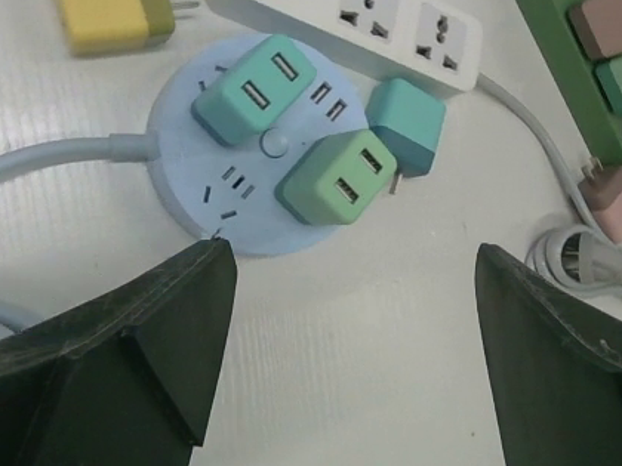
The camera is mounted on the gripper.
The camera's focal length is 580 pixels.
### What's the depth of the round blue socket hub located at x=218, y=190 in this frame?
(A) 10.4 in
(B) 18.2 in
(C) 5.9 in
A

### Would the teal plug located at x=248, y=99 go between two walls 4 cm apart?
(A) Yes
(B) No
A

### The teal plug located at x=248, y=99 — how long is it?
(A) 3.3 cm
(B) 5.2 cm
B

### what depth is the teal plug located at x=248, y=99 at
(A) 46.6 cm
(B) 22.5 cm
B

